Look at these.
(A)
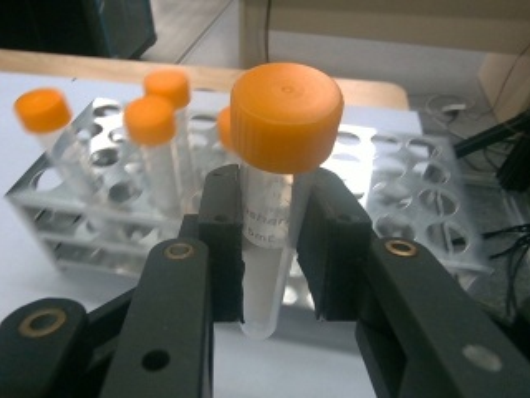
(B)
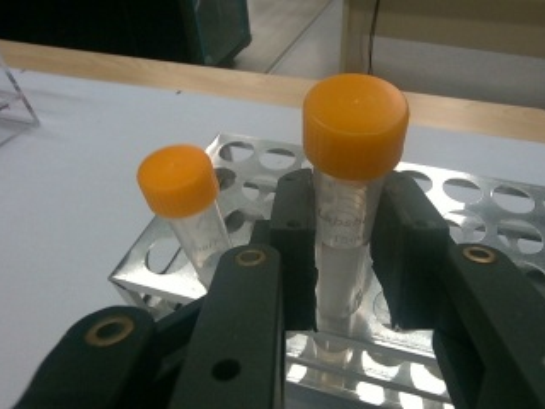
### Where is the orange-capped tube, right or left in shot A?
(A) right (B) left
B

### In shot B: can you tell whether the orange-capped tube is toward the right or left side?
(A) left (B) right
A

